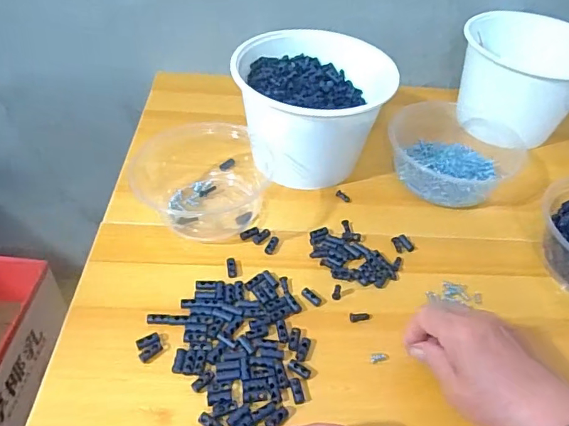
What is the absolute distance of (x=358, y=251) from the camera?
1.474 feet

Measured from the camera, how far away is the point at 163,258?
432mm

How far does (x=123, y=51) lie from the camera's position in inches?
26.50

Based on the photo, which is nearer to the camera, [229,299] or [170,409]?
[170,409]

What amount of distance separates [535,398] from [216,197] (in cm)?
32.5

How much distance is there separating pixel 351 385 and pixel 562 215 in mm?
262

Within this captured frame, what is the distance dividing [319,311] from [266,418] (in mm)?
100

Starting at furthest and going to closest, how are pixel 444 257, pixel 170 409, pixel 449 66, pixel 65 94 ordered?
1. pixel 65 94
2. pixel 449 66
3. pixel 444 257
4. pixel 170 409

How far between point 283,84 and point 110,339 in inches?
11.66

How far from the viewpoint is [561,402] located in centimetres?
27.9

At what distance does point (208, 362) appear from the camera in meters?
0.36

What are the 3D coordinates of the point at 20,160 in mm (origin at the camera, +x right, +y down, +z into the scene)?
(-433, -87, 788)

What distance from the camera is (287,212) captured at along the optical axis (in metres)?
0.48

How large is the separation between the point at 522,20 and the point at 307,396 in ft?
1.59

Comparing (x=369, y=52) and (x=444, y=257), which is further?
(x=369, y=52)

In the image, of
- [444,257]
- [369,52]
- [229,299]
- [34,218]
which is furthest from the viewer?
[34,218]

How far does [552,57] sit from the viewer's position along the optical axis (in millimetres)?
525

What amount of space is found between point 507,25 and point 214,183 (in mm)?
382

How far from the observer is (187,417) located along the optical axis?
0.34 m

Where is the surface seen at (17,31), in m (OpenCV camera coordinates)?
(-0.345, -0.235, 0.621)

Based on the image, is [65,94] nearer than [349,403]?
No

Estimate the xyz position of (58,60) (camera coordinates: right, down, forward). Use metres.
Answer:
(-0.311, -0.210, 0.662)

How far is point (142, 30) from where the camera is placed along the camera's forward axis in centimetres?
65.8
